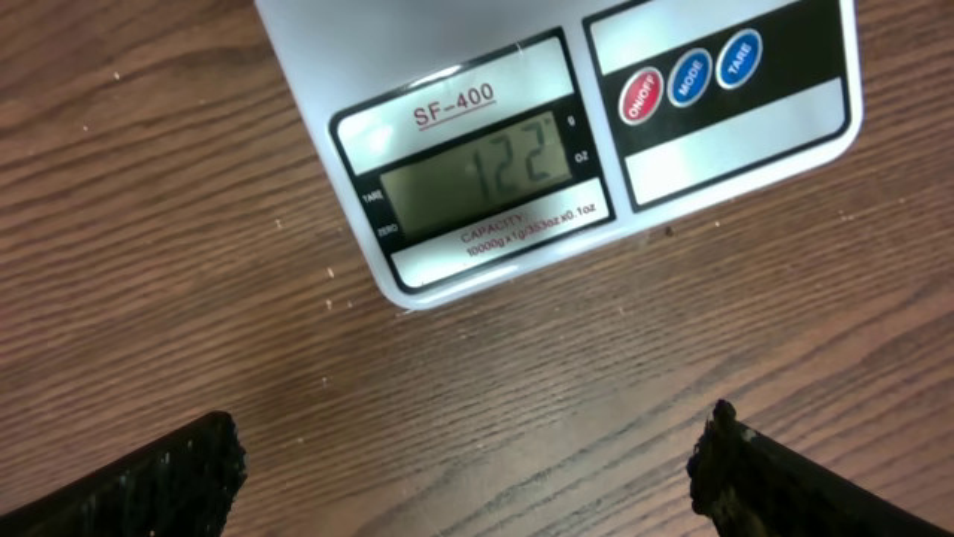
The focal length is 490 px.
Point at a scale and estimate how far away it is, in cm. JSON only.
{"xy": [389, 36], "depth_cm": 12.7}
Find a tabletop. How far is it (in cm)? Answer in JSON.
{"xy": [149, 224], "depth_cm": 15.5}
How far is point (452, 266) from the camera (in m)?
0.145
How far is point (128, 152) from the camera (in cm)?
15.1
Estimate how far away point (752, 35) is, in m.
0.132
